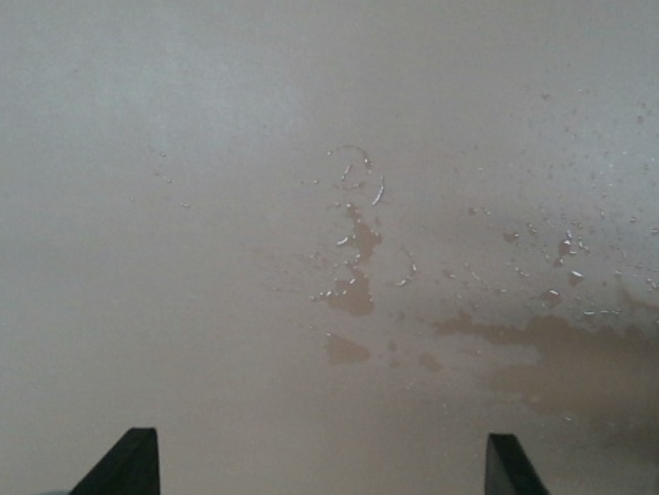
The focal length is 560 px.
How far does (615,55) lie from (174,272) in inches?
19.76

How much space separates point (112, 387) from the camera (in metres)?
0.62

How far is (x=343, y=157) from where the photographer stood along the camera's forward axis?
571 millimetres

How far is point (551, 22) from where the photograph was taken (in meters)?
0.54

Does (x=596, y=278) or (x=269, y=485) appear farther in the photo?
(x=269, y=485)

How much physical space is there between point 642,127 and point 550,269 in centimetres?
17.1

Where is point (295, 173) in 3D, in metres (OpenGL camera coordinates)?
(-0.034, 0.076, -0.576)

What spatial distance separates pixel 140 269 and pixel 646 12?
1.894 feet

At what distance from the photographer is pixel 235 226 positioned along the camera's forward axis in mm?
588

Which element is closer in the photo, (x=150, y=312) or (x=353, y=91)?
(x=353, y=91)

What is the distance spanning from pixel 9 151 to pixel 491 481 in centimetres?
60.0

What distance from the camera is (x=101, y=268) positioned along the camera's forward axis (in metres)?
0.60

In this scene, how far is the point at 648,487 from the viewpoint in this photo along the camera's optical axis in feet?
2.02

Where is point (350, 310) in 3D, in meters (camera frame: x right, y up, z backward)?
(0.023, -0.067, -0.597)

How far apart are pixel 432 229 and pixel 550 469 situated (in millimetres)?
310

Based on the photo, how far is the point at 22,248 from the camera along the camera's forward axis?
60.3 centimetres

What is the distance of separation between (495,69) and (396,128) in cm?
11.4

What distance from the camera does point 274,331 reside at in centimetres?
60.5

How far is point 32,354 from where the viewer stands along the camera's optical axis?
2.041ft

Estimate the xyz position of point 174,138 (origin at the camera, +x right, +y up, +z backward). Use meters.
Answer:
(-0.157, 0.110, -0.576)

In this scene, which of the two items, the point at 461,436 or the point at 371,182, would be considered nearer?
the point at 371,182
